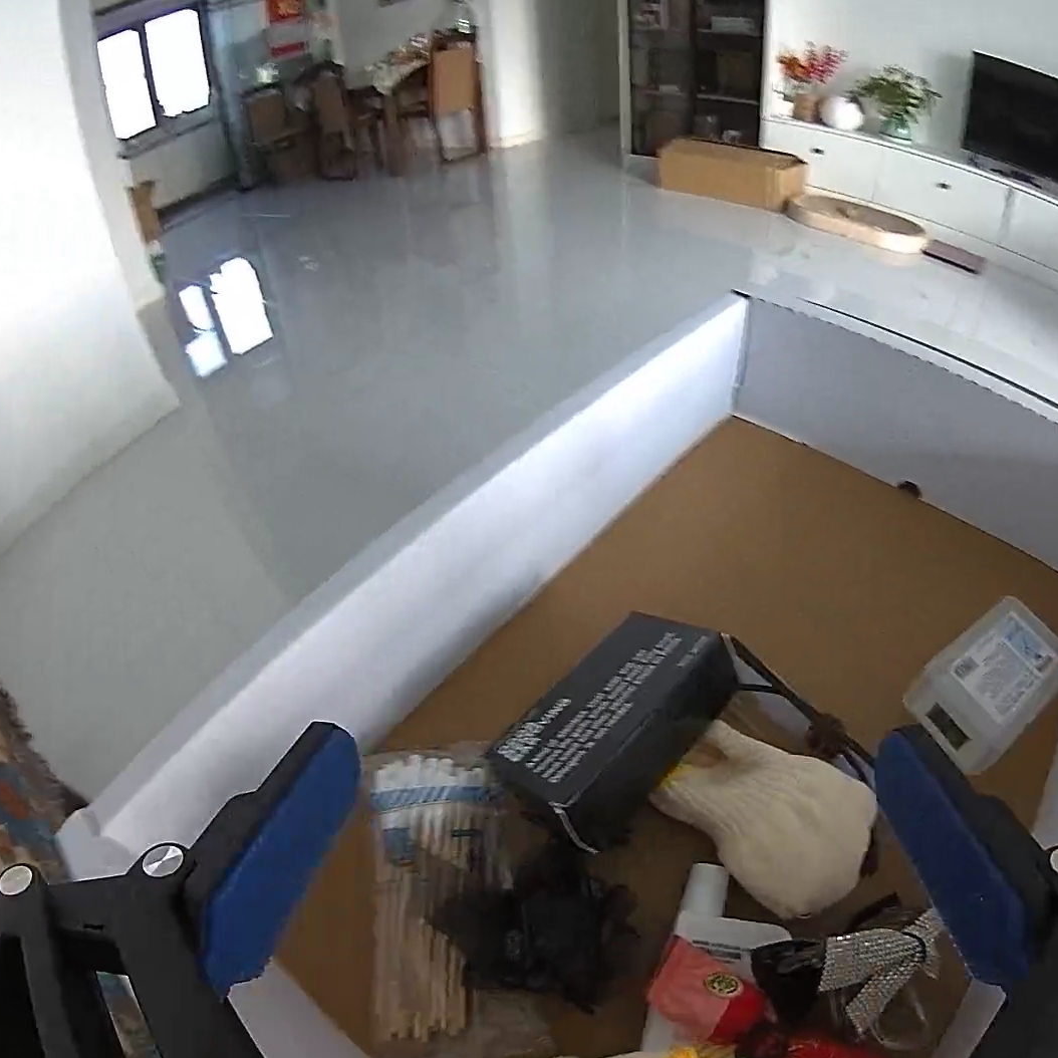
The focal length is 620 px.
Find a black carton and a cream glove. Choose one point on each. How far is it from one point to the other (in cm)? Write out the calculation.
Black carton: at (618, 719), depth ≈ 23.5 cm
Cream glove: at (779, 809), depth ≈ 20.9 cm
Difference in the image plane ≈ 6.6 cm
Depth difference = 23.5 - 20.9 = 2.6 cm
Straight-line distance = sqrt(difference in the image plane^2 + depth difference^2) = sqrt(6.6^2 + 2.6^2) = 7.1 cm
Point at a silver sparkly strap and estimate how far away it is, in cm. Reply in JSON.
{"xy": [889, 956], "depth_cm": 16.4}
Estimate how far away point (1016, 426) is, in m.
0.306
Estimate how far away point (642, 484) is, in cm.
37.1
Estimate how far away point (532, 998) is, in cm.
19.1
